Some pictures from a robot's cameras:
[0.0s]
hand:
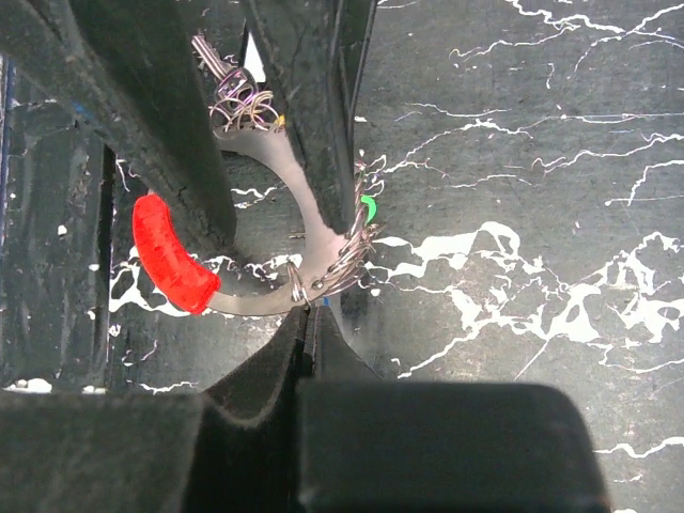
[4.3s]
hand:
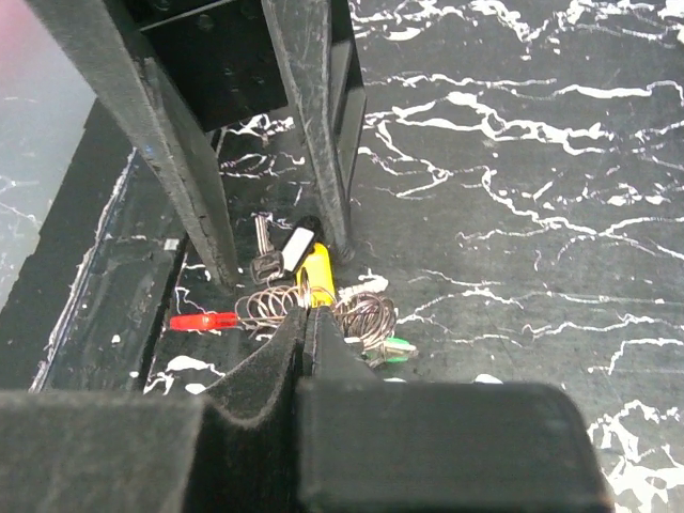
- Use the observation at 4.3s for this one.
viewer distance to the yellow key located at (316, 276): 11.1 inches
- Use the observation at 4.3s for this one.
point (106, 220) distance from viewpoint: 13.6 inches
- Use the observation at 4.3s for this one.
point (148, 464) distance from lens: 1.2 inches
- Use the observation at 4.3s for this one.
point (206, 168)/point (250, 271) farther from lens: point (250, 271)
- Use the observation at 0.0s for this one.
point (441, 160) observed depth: 9.3 inches
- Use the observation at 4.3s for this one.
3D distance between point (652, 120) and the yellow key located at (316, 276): 10.0 inches
